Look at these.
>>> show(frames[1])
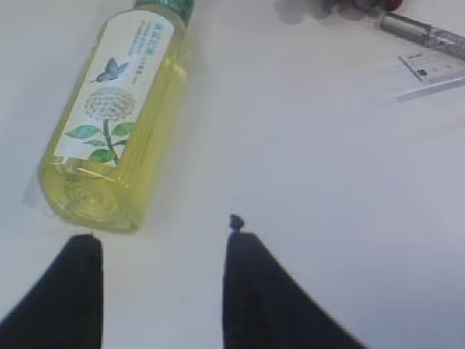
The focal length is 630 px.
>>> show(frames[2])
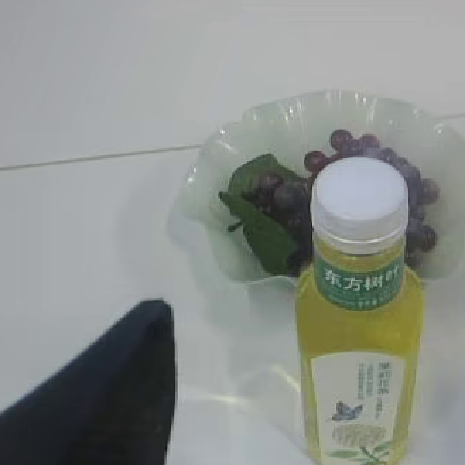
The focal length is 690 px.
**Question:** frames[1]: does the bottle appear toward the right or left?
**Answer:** left

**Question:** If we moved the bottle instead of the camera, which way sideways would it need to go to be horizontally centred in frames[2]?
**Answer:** left

